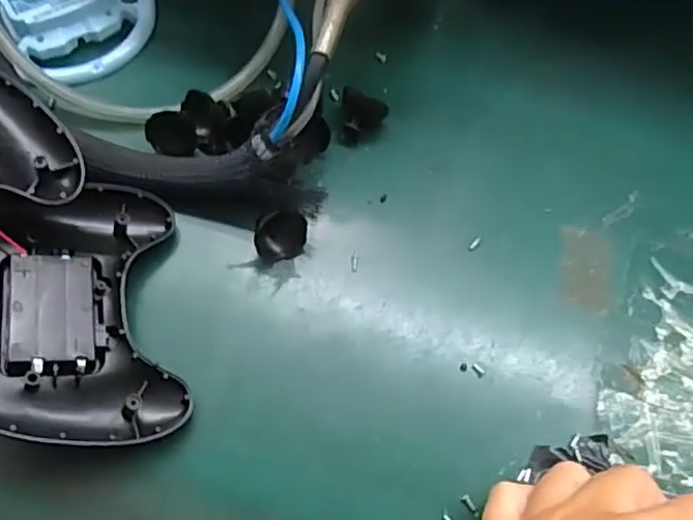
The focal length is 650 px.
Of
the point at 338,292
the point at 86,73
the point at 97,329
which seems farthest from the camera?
the point at 86,73

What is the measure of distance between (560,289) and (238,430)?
6.51 inches

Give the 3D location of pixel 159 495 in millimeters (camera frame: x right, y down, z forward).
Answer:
(-77, 97, 258)

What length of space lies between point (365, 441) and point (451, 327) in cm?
6.8

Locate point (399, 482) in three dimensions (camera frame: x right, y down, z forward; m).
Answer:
(0.021, 0.092, 0.268)

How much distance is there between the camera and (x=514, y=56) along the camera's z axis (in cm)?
40.3

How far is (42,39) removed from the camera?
35.6 centimetres

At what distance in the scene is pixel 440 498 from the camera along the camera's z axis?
0.268m

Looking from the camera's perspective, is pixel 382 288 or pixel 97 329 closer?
pixel 97 329

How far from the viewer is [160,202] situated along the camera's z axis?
1.026 feet

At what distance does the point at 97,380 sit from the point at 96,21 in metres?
0.214

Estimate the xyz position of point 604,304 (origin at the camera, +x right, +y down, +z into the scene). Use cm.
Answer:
(12.0, 2.1, 31.8)

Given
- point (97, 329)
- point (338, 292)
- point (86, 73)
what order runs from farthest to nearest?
point (86, 73), point (338, 292), point (97, 329)

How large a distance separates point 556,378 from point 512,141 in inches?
5.46

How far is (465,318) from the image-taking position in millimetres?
308

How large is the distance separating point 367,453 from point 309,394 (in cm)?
3.5

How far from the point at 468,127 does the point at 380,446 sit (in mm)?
187

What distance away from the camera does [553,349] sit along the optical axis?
306mm

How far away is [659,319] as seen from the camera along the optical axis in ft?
1.052

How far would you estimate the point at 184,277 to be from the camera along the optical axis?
1.004 feet

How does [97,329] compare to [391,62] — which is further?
[391,62]

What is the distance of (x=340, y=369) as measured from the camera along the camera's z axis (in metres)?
0.287
